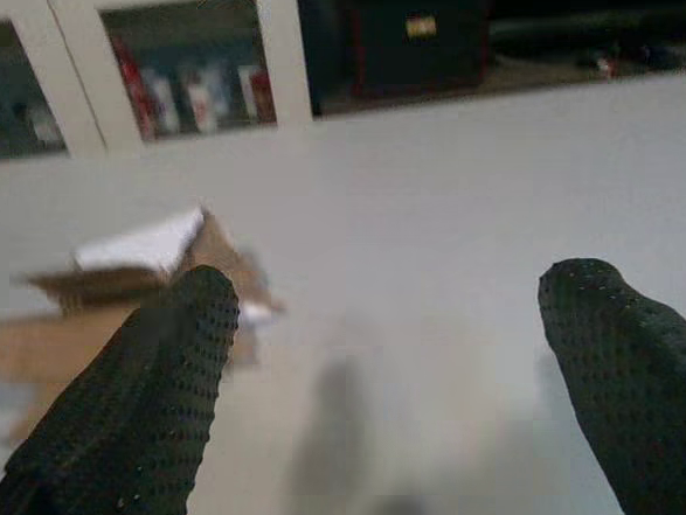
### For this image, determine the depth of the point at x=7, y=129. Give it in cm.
83.5cm

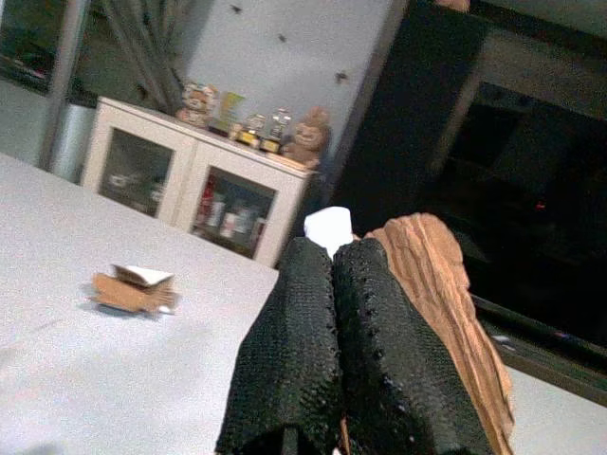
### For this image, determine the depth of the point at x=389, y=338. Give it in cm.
6.1cm

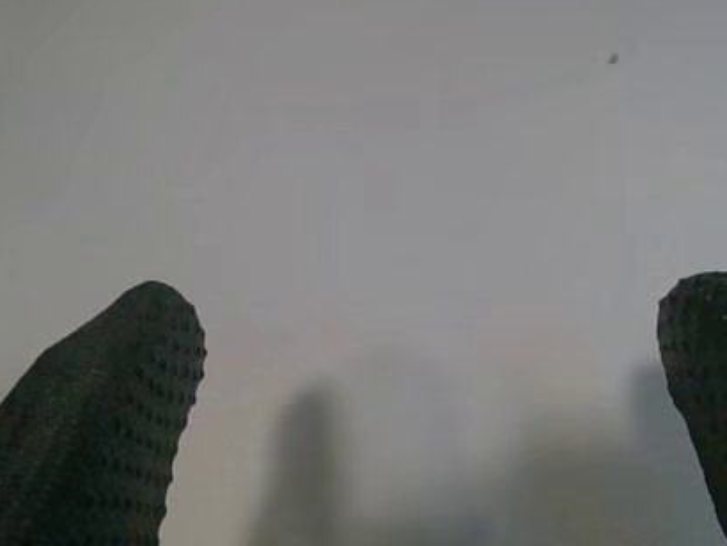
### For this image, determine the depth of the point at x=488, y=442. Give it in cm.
13.9cm

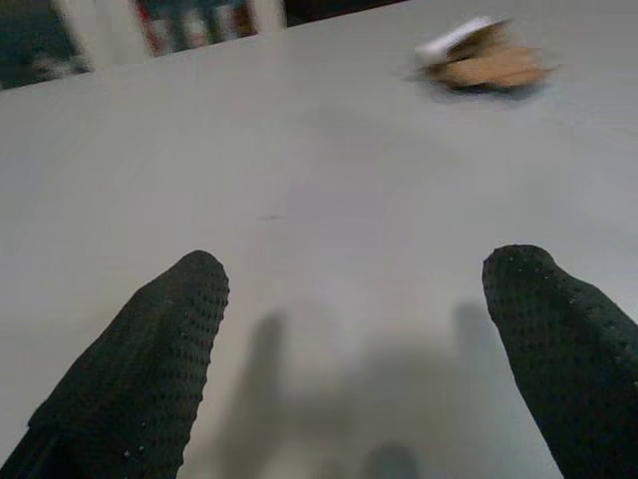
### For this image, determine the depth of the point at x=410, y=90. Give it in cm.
32.8cm

